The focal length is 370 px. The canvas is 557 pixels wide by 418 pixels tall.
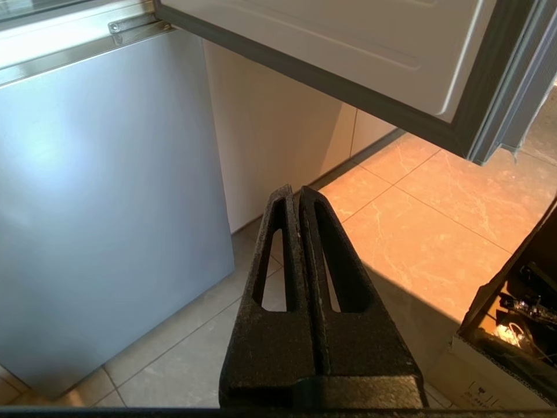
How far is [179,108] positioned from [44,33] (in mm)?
251

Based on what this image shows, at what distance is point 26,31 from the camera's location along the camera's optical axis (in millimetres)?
562

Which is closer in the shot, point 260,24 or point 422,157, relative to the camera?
point 260,24

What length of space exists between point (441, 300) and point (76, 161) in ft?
3.443

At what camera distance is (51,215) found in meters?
0.674

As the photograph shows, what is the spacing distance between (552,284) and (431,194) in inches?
19.25

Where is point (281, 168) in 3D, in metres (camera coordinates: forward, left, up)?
(1.216, -0.007, 0.133)

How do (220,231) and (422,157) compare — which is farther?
(422,157)

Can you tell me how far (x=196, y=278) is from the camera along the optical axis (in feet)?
3.563

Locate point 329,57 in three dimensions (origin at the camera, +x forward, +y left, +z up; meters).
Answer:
(0.419, -0.056, 0.168)

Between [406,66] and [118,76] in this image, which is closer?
[406,66]

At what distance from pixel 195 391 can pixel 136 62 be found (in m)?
0.804

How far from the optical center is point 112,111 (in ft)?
2.151

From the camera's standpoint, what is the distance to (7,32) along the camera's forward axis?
21.53 inches

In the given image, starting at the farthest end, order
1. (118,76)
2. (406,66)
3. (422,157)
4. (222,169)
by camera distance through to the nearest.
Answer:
(422,157)
(222,169)
(118,76)
(406,66)

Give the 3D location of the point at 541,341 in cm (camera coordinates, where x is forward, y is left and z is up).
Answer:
(104.3, -71.2, -36.0)

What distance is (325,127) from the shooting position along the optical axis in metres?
1.267

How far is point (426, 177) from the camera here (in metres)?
1.524

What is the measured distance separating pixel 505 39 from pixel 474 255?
111.9 centimetres

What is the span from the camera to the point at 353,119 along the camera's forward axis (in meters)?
1.368

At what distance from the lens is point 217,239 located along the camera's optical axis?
1.055 metres

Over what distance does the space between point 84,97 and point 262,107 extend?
492 mm

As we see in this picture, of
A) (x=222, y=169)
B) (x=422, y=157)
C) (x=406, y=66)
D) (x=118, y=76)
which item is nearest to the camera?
(x=406, y=66)
